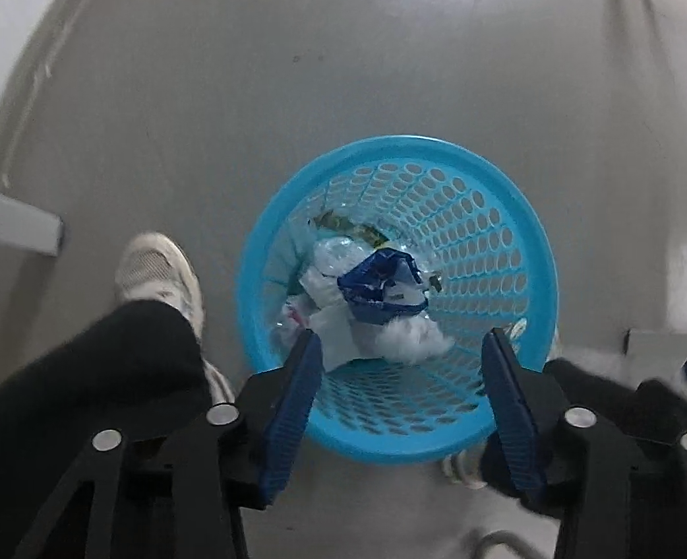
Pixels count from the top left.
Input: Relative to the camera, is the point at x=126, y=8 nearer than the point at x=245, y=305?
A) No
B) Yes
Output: A
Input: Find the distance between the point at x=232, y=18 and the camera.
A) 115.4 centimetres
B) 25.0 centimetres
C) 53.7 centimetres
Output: C
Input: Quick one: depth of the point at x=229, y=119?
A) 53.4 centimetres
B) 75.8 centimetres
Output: A
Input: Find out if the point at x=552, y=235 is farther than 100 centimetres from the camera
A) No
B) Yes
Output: A
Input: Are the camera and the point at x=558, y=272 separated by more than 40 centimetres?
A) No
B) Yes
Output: B
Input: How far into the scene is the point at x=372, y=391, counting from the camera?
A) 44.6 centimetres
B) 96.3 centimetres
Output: A
